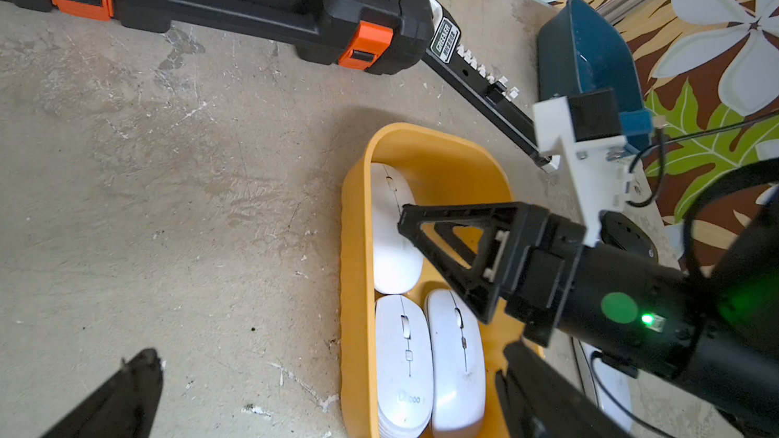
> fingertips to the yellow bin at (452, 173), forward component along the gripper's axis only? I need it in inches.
10.0 inches.
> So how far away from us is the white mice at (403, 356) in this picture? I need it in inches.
10.4 inches.
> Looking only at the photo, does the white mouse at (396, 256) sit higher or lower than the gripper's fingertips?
Higher.
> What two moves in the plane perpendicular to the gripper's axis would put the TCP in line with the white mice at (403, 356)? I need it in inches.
Right: 1.9 inches, then down: 5.9 inches.
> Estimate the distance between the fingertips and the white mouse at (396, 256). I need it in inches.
7.9 inches.
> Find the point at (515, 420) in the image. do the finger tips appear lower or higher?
Higher.
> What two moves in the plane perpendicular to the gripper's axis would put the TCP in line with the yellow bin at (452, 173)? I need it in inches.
Right: 4.5 inches, then down: 3.0 inches.
